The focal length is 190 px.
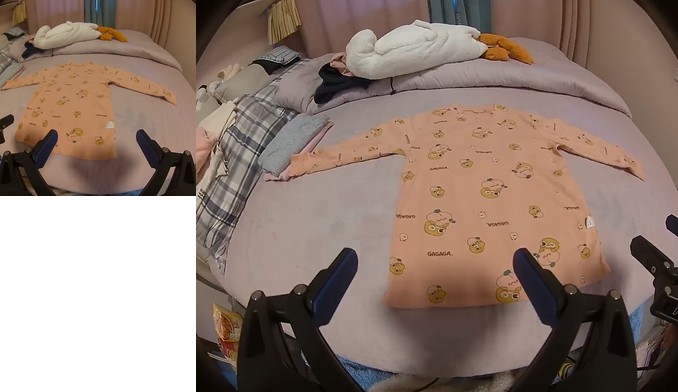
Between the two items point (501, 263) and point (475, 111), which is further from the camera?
point (475, 111)

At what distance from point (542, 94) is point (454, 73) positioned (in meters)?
0.288

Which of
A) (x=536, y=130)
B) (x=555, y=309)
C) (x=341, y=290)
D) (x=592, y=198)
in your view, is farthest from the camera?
(x=536, y=130)

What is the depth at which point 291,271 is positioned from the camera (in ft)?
0.792

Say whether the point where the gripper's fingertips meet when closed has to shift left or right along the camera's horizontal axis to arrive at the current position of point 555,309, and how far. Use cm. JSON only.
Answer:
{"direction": "right", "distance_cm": 5.4}

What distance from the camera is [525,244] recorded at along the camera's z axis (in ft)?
0.764

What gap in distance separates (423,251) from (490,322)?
5.15 inches

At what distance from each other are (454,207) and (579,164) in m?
0.295

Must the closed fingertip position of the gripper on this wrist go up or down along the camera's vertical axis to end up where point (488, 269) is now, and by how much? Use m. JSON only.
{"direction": "down", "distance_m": 0.058}

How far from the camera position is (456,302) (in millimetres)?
205

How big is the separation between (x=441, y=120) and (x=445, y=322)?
418mm

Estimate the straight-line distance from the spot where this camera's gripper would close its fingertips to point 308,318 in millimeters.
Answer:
98

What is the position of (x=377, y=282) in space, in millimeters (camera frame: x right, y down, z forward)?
(-85, 118, 231)

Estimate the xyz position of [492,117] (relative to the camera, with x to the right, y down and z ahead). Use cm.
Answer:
(13.5, -20.1, 41.8)

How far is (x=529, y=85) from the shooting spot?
422 millimetres

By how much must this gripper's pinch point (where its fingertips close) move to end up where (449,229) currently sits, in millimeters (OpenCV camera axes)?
(15, 8, 125)

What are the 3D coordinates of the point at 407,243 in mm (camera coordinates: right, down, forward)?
(-43, 65, 253)

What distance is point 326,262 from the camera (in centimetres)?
25.2

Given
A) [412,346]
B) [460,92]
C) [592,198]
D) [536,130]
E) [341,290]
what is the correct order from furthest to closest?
[460,92]
[536,130]
[592,198]
[412,346]
[341,290]

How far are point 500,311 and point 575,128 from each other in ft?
1.585

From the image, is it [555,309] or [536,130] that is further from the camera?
[536,130]

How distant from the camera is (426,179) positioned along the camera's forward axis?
0.304 m

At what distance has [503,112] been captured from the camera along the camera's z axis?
0.426m

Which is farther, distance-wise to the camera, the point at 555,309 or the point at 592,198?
the point at 592,198

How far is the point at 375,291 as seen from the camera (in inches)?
8.82

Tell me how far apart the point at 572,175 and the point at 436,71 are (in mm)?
455

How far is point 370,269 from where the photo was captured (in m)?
0.243
